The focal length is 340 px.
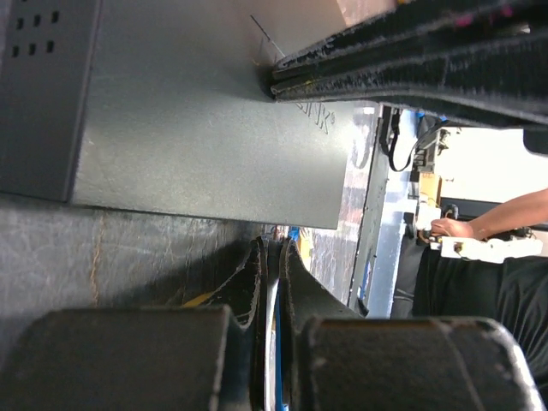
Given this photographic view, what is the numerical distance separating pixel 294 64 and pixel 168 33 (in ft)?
0.126

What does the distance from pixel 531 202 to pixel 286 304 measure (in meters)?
1.125

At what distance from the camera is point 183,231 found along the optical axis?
11.1cm

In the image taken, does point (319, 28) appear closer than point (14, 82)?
No

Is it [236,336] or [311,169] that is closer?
[236,336]

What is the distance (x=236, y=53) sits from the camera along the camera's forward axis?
83mm

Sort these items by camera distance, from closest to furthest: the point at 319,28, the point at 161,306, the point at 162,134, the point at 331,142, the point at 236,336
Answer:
1. the point at 236,336
2. the point at 162,134
3. the point at 161,306
4. the point at 319,28
5. the point at 331,142

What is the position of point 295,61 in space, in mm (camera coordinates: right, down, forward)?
(5, -39, 90)

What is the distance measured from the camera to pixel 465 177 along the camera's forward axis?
13.541 ft

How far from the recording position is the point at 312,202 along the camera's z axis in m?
0.149

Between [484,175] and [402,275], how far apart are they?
3.784 metres

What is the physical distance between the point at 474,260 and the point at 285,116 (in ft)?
3.232

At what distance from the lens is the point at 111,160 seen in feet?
0.183

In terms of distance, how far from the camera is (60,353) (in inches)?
1.26

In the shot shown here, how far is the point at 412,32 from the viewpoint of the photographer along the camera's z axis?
6.9 centimetres

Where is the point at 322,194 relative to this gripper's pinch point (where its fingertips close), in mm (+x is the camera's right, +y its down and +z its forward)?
(22, -24, 10)

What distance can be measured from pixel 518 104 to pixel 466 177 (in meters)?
4.668

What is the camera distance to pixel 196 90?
71mm

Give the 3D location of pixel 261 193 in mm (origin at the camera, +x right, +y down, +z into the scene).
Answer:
(-5, -4, 105)

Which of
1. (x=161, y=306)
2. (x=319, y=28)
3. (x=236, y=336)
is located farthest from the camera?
(x=319, y=28)

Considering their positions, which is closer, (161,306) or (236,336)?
(236,336)

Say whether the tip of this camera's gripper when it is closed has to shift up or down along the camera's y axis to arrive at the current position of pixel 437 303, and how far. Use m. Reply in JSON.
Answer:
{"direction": "down", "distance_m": 0.238}

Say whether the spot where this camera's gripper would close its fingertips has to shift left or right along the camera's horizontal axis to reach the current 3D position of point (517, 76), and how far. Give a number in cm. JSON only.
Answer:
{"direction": "right", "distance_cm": 4.4}

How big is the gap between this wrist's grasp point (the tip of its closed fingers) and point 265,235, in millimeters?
12

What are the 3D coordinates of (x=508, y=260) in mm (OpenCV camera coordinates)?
(631, 148, 915)

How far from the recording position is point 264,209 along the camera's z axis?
0.354 ft

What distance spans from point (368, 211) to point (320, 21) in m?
0.306
